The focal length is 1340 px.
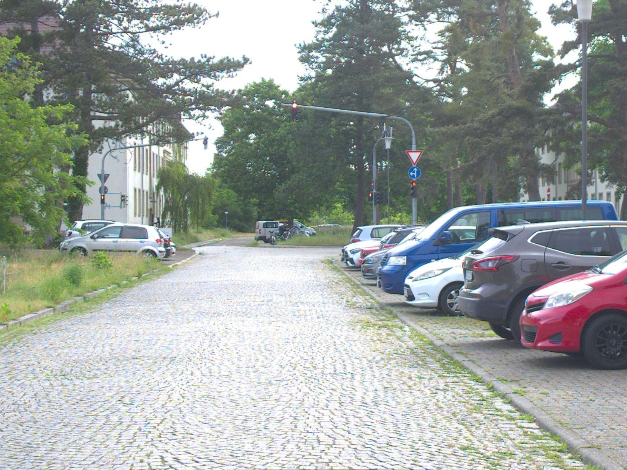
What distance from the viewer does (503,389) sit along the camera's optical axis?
12.9 meters

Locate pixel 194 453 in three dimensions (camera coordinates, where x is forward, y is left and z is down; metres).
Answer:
(8.81, 0.78, 1.42)

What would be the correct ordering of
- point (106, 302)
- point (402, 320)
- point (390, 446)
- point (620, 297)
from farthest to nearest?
1. point (106, 302)
2. point (402, 320)
3. point (620, 297)
4. point (390, 446)

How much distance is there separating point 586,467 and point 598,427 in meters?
1.47

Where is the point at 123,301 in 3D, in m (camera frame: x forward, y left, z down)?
(26.67, 3.76, 1.31)

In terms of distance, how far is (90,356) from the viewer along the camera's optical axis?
1529cm

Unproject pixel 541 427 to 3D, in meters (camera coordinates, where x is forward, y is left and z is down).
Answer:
(10.50, -1.78, 1.50)

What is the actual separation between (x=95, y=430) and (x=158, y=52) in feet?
201

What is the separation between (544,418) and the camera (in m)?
10.9

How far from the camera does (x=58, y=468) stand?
8.27 meters

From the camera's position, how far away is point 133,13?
239 ft

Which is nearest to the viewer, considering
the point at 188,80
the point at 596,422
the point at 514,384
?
the point at 596,422

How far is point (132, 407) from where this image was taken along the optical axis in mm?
11045

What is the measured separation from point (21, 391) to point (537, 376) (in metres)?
5.19

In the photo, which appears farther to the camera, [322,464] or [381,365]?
[381,365]

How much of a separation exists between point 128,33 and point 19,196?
26494 millimetres

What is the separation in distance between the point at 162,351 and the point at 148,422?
5.49m

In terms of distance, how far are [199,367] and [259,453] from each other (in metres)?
5.38

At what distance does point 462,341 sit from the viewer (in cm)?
1808

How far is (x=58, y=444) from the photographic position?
9107mm

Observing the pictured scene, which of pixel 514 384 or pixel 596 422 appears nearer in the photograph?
pixel 596 422

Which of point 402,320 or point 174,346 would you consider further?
point 402,320

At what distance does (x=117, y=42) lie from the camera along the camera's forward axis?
72262mm
